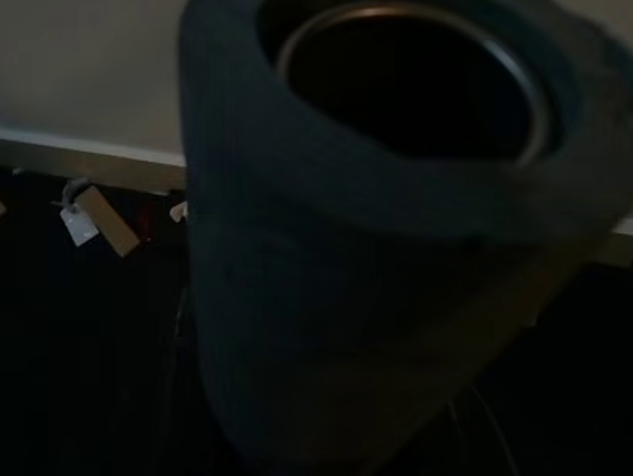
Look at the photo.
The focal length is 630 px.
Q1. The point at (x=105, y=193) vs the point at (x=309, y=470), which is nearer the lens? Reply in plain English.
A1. The point at (x=309, y=470) is the nearer one.

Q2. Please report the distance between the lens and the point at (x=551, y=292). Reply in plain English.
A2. Estimated at 5.5 centimeters.

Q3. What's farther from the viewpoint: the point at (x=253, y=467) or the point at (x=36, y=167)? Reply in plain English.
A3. I'd go with the point at (x=36, y=167).

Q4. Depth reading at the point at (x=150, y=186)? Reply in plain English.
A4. It's roughly 84.6 centimeters from the lens.

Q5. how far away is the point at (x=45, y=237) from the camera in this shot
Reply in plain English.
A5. Close to 84.3 centimeters.

